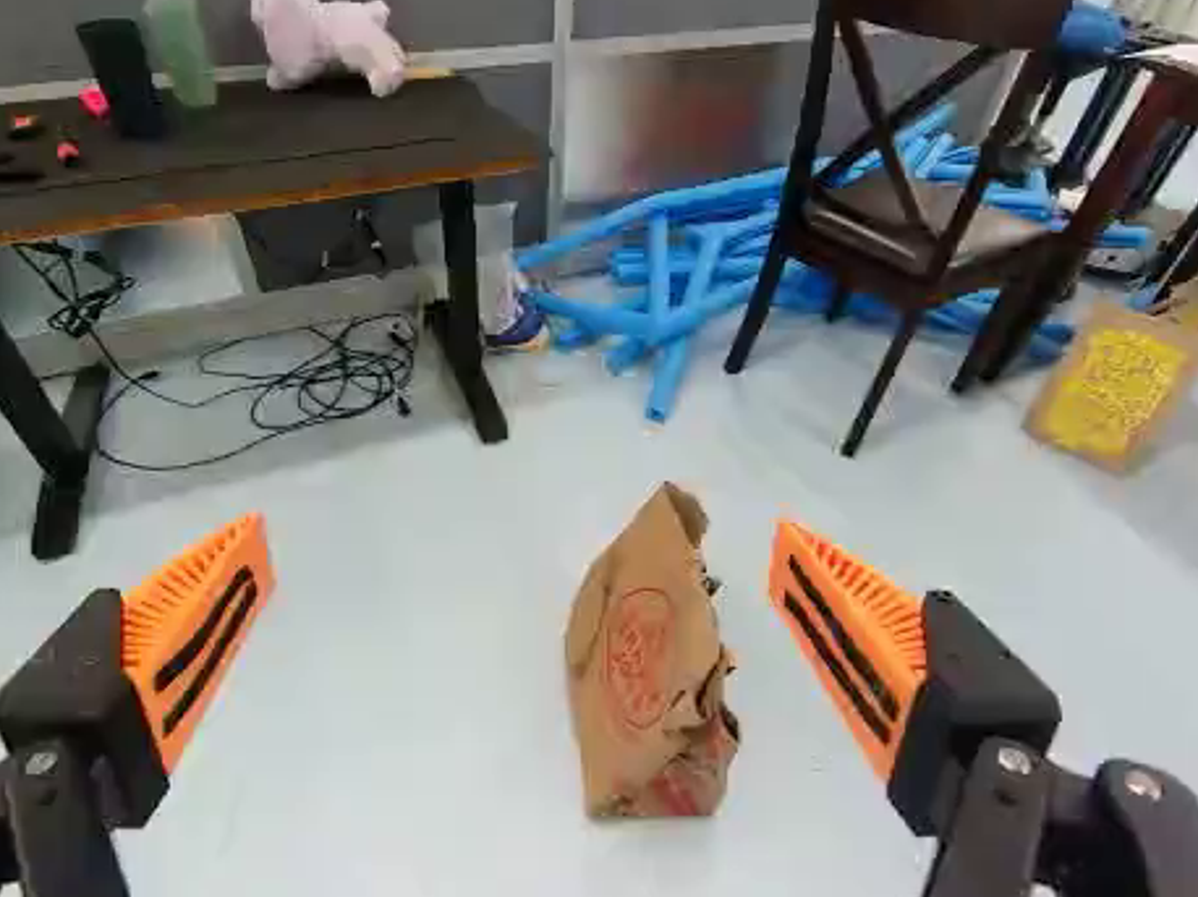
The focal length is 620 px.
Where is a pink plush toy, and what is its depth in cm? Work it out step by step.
Position in the image: (328, 27)
Endpoints: (258, 28), (394, 35)
Size in pixels = sqrt((394 - 258)**2 + (35 - 28)**2) = 136 px
Physical size ~ 26.3 cm
Distance = focal length * physical size / size in pixels = 620 * 26.3 / 136 = 119.9 cm
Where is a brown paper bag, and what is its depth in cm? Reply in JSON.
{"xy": [652, 665], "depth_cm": 84.8}
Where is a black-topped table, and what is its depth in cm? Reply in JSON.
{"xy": [275, 181], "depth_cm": 93.1}
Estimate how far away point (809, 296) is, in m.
1.837
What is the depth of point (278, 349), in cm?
169.4
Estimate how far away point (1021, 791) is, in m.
0.099
